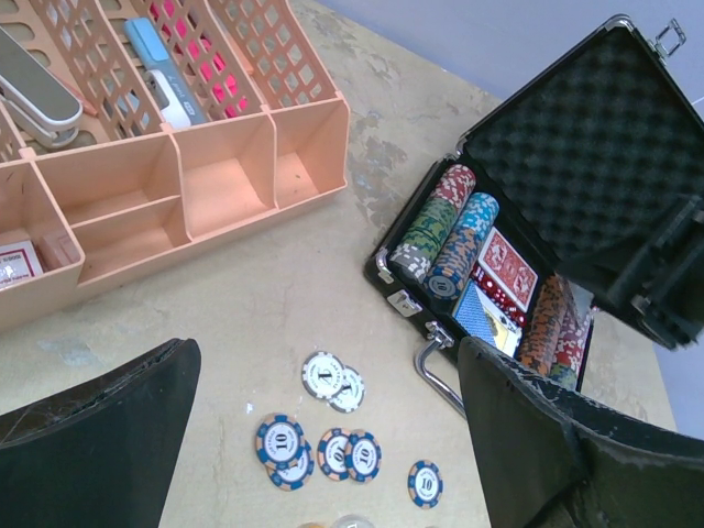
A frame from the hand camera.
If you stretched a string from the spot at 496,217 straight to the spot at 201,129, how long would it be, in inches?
The distance is about 14.8 in.
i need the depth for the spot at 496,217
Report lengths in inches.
I'd estimate 22.5 in.
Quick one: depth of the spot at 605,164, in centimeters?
51.8 cm, roughly.
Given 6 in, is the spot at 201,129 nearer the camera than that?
no
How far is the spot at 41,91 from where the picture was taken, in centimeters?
That's 30.8 cm.
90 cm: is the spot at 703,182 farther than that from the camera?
no
